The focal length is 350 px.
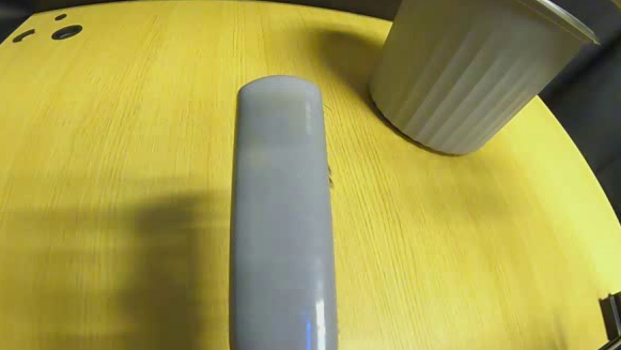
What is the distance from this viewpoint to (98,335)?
177 millimetres

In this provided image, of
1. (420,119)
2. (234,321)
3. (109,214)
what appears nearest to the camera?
(234,321)

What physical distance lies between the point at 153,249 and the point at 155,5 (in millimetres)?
470

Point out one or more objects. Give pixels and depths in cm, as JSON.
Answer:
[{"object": "broom", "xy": [282, 255], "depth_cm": 10.5}, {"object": "yellow wooden desktop", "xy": [32, 191], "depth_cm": 22.9}]

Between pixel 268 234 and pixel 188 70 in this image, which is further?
pixel 188 70

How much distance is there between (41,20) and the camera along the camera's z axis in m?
0.399

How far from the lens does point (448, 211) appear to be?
32.5 cm

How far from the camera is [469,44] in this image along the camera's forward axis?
0.823 ft

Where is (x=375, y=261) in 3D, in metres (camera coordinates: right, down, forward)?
(0.055, 0.080, 0.270)

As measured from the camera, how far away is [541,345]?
0.252 metres

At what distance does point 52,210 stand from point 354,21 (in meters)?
0.552

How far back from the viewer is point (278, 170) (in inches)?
4.68

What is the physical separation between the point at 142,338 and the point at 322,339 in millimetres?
163

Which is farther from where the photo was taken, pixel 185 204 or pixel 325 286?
pixel 185 204

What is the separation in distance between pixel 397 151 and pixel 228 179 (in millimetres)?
182

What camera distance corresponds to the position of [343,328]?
22.8 cm

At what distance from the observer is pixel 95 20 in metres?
0.411

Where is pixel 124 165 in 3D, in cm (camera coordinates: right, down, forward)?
(-16.1, -1.4, 26.8)
